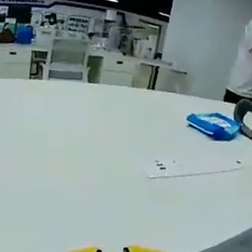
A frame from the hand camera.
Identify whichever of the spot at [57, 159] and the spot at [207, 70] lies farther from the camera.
the spot at [207, 70]
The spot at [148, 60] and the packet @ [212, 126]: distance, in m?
2.79 m
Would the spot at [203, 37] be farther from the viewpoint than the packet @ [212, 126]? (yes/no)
yes
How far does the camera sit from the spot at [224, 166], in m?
0.42 m
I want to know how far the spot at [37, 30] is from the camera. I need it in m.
2.77 m
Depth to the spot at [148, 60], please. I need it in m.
3.18 m
